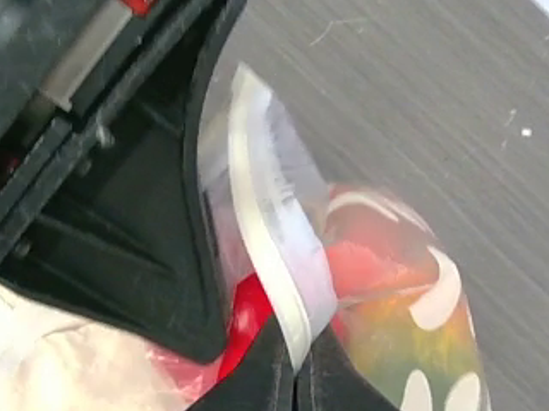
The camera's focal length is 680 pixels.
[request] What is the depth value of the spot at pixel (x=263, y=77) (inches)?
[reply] 20.2 inches from the camera.
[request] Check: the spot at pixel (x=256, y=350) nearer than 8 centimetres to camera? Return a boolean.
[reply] False
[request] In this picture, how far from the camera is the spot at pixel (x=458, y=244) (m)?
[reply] Somewhere near 0.482 metres.
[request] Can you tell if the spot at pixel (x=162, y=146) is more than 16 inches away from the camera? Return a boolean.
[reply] False
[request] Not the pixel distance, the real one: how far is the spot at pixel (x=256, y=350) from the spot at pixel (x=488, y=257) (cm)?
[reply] 39.7 centimetres or so.
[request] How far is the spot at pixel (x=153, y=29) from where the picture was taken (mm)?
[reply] 160 millimetres from the camera.
